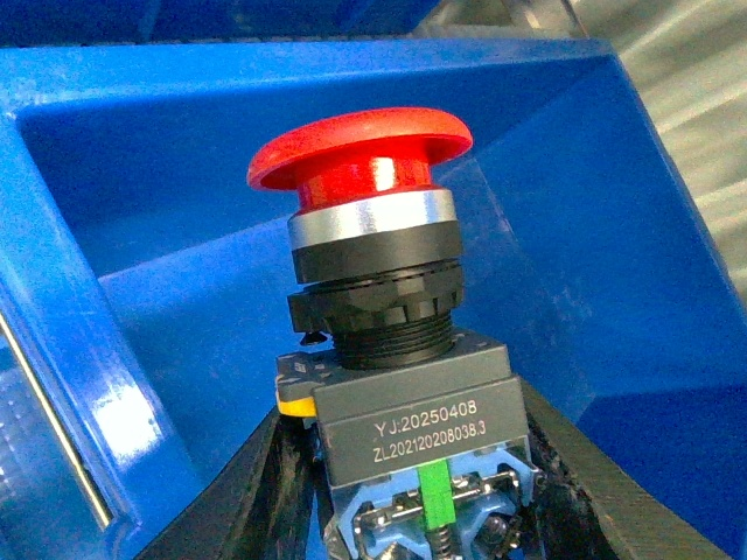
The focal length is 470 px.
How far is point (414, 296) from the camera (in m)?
0.076
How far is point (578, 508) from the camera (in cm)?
6.7
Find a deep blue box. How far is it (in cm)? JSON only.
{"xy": [146, 268], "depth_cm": 28.7}
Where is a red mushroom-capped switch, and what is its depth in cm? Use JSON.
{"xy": [377, 152], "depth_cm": 7.7}
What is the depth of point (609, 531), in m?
0.061
